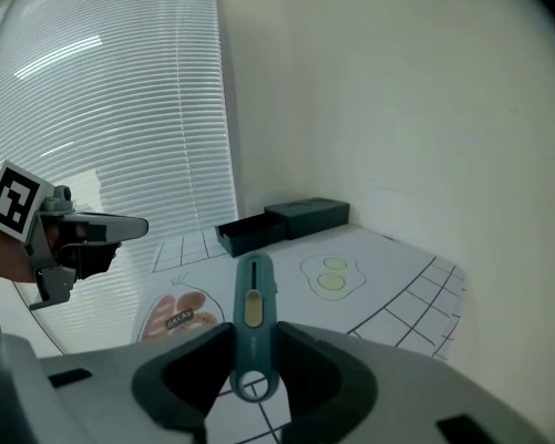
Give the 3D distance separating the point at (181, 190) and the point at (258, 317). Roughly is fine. 561 millimetres
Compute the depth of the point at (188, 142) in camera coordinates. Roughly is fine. 498 millimetres
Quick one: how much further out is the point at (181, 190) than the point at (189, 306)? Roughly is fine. 300 millimetres
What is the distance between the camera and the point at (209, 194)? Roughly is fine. 572 millimetres
